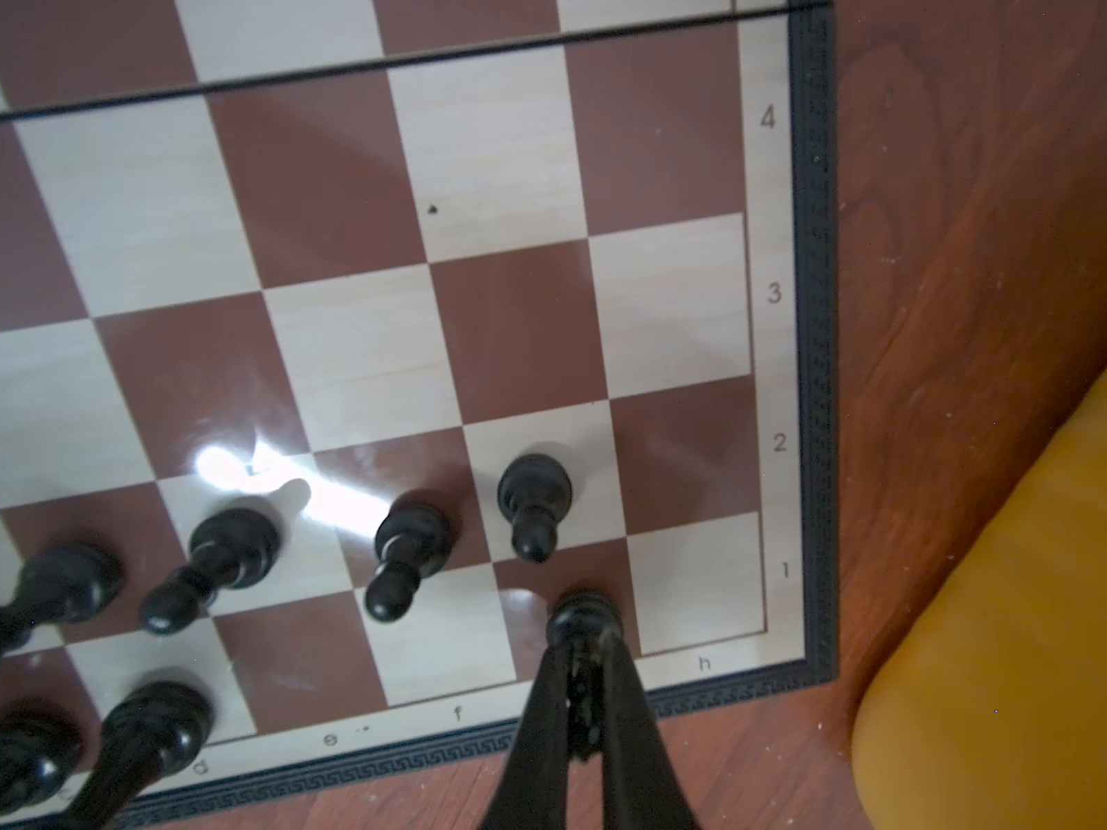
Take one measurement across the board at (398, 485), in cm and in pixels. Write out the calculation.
True size ≈ 14.5 cm
Opposite edges: (346, 67), (434, 764)
Apparent size = √((434 - 346)² + (764 - 67)²) = 703 px
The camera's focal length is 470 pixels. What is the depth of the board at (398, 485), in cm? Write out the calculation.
Distance from the camera = focal length · true size / apparent size = 470 · 14.5 / 703 = 9.7 cm
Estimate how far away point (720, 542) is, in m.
0.11
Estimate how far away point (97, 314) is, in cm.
8.7
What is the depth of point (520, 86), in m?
0.09
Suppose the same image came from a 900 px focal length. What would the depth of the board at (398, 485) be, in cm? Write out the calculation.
Distance from the camera = focal length · true size / apparent size = 900 · 14.5 / 703 = 18.6 cm
